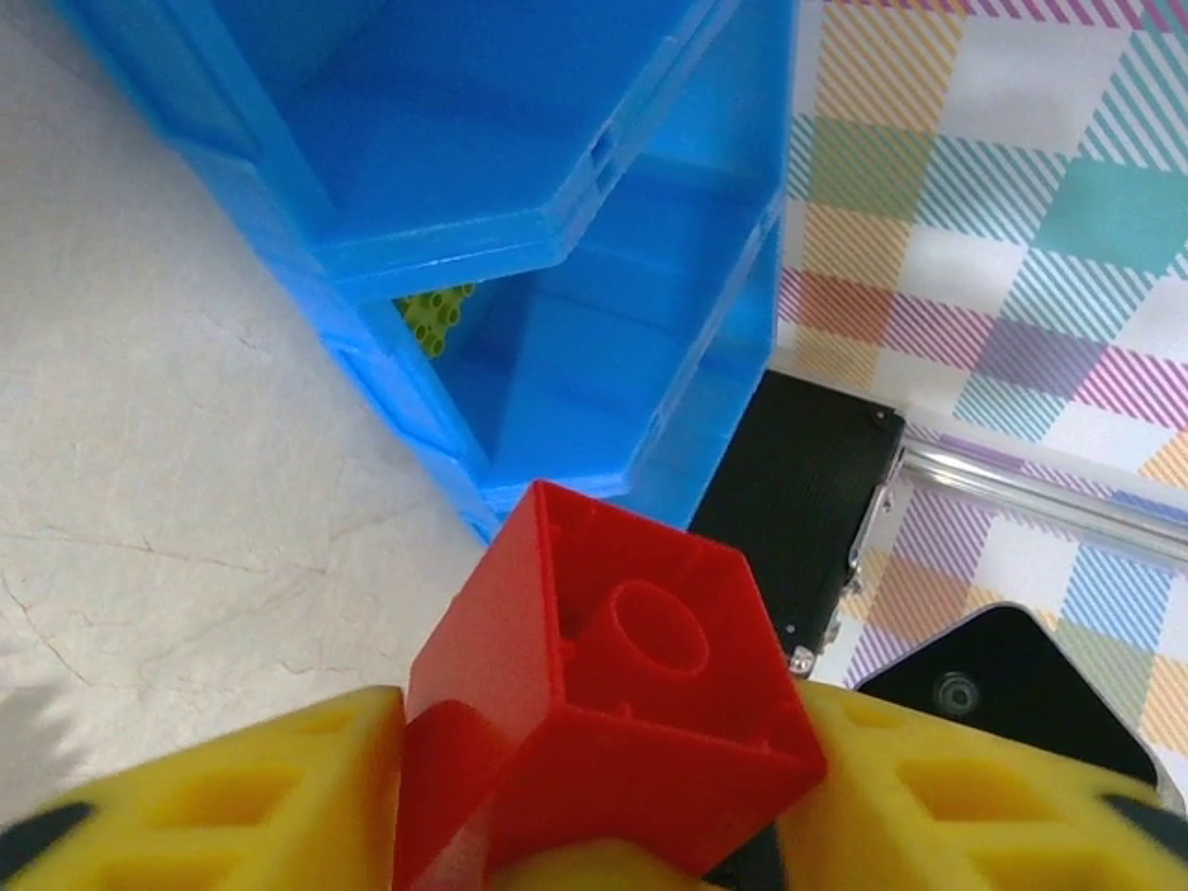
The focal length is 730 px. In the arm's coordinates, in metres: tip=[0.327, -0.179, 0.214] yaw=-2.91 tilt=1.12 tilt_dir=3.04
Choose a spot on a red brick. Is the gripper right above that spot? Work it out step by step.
Red brick: at (613, 715)
Where the gripper would land: (451, 657)
Offset right in the picture ≈ -0.008 m (measured parallel to the ground, though from here the point appears right of the landing spot)
Offset up in the picture ≈ 0.022 m (measured parallel to the ground, though from here the point appears below the landing spot)
Picture right, in the arm's axes = (cos(yaw), sin(yaw)) = (cos(-2.91), sin(-2.91)) = (-0.973, -0.230)
Picture up, in the arm's axes = (-sin(yaw), cos(yaw)) = (0.230, -0.973)
Move = offset right × picture right + offset up × picture up = -0.008 × (-0.973, -0.230) + 0.022 × (0.230, -0.973) = (0.013, -0.020) m
New position = tip + move = (0.327, -0.179) + (0.013, -0.020) = (0.340, -0.199) m
Distance to move = √(0.013² + (-0.020)²) = 0.024 m
Lined up (within 0.02 m)? 0.024 ≥ 0.02, so no
